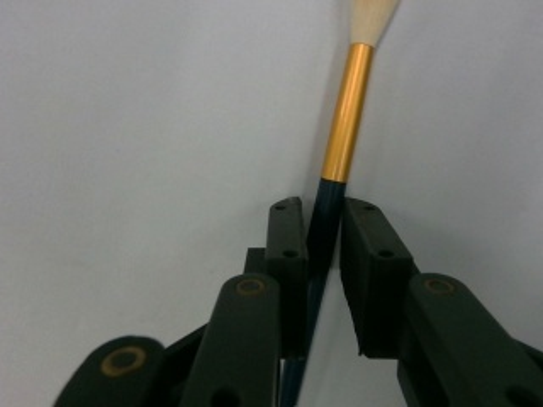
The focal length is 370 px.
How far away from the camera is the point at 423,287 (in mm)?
65

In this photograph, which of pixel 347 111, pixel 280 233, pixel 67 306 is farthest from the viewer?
pixel 67 306

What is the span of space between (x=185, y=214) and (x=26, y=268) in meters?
0.055

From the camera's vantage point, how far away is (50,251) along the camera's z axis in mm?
119

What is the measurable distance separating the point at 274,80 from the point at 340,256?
0.171 ft

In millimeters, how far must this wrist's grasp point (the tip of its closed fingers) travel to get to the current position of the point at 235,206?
28

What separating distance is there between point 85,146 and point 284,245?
7.2cm

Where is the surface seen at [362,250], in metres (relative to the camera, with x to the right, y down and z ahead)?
(0.019, 0.010, 0.076)

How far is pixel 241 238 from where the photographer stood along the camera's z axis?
0.375 feet

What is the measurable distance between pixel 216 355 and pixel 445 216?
85 mm

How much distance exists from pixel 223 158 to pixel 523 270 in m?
0.099

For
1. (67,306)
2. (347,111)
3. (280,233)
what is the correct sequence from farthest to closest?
(67,306), (347,111), (280,233)

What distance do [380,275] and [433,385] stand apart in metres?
0.021

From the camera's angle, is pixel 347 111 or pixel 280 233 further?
pixel 347 111

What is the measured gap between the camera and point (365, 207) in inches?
3.73

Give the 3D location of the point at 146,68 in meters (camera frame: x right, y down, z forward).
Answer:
(-0.035, -0.038, 0.105)

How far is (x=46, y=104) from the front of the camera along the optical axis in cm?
10.9

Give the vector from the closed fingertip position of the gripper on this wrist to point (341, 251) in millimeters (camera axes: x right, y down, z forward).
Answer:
(3, 5, -17)

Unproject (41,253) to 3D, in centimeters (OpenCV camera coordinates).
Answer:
(-7.2, 1.6, 11.9)

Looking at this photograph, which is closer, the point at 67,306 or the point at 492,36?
the point at 492,36

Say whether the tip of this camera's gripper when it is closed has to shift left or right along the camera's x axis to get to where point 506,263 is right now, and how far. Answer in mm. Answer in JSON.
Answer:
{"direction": "right", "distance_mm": 57}

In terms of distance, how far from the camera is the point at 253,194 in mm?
111

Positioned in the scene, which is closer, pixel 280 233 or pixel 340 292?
pixel 280 233

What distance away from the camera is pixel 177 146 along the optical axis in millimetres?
109

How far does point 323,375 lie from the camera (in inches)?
4.83

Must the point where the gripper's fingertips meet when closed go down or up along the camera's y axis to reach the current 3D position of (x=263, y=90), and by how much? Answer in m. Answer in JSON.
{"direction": "up", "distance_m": 0.039}

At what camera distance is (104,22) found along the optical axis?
103mm
